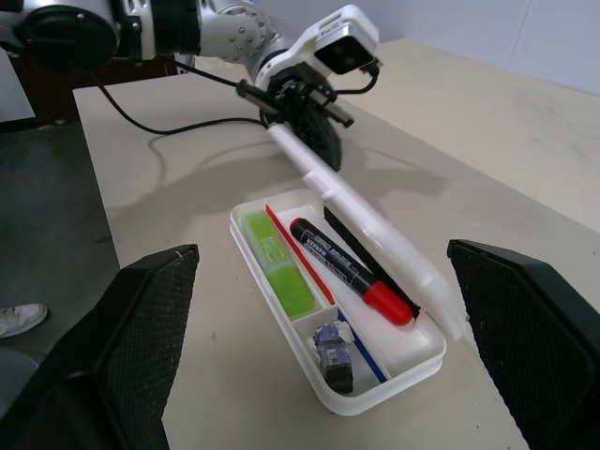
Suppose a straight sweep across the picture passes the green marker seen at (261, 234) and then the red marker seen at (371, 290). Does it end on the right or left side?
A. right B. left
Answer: A
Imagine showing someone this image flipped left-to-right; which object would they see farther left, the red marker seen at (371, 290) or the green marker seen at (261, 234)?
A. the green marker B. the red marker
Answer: B
